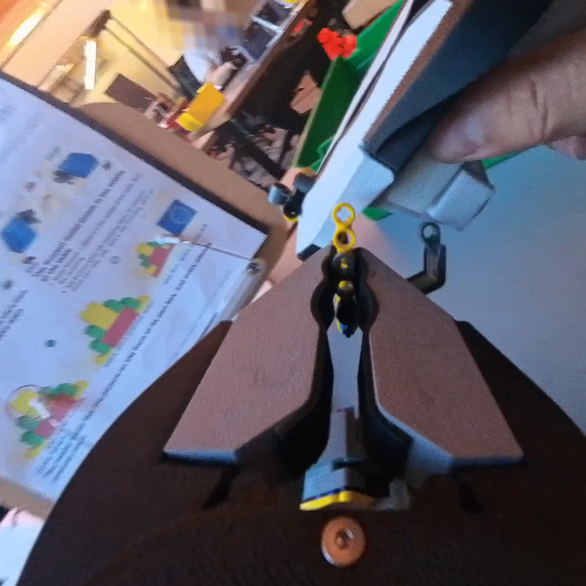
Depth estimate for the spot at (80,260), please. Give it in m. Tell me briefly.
The estimated depth of the spot at (80,260) from the camera is 0.360 metres.
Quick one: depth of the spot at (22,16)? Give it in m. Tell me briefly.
The spot at (22,16) appears at a camera distance of 5.419 metres.
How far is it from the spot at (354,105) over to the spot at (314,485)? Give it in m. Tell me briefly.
Measured in 3D, the distance from the spot at (354,105) to the spot at (314,485) is 0.176 metres.
